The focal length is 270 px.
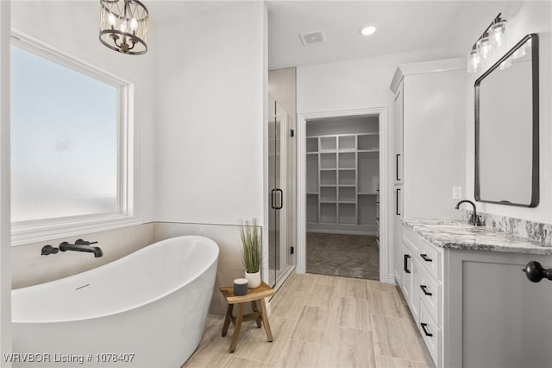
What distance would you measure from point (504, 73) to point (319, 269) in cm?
289

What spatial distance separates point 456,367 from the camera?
1559 millimetres

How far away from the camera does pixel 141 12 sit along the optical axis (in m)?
2.32

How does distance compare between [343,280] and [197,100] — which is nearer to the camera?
[197,100]

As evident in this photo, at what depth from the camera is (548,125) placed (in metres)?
1.62

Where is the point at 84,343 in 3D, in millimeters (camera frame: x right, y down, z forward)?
(-863, 715, 1224)

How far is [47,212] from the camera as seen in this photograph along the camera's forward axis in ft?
6.38

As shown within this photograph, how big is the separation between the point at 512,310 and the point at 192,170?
253 centimetres

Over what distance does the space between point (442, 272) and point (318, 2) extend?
236 centimetres

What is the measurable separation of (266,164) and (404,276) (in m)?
1.75

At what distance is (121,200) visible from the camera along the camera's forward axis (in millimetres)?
2557

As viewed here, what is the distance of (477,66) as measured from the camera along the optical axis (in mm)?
2203

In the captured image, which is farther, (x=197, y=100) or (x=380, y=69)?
(x=380, y=69)

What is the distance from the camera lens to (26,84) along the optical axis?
6.04 feet

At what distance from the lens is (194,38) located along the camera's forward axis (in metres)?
2.63

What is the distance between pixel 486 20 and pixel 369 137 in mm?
3998

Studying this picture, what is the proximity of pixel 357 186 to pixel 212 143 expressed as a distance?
4521 mm

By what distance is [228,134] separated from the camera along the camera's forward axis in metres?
2.49

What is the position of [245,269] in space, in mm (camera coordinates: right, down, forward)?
(-265, 744, 2359)

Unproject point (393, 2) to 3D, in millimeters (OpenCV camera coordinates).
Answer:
(1043, -1609, 2412)

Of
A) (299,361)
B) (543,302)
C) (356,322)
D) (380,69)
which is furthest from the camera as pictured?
(380,69)

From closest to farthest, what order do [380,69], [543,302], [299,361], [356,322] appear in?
[543,302], [299,361], [356,322], [380,69]

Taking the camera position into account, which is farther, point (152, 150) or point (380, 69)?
point (380, 69)
